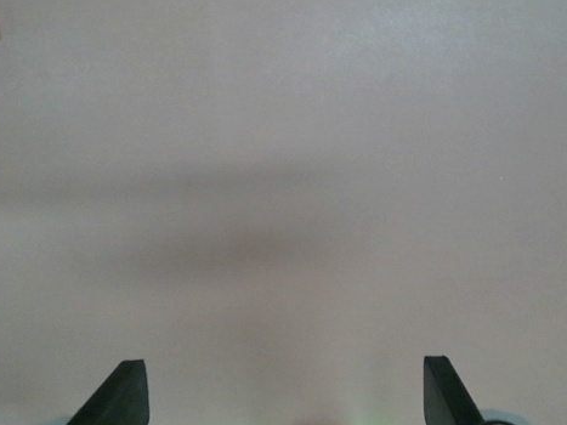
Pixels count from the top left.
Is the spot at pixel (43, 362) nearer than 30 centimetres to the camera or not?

No.

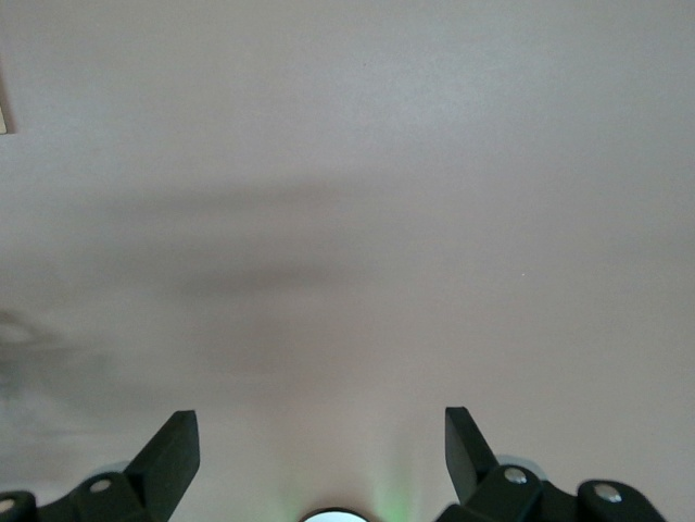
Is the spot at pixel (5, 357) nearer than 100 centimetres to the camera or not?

Yes.

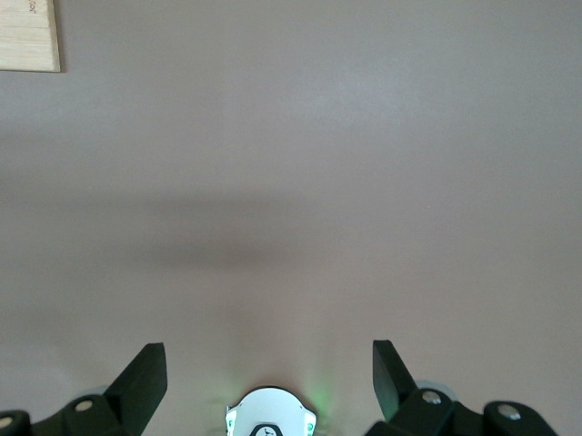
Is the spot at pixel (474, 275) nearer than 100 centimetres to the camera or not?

Yes.

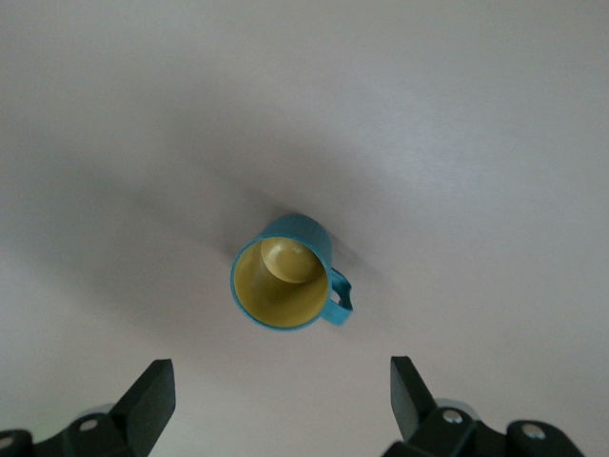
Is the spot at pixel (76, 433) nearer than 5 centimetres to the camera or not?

No.

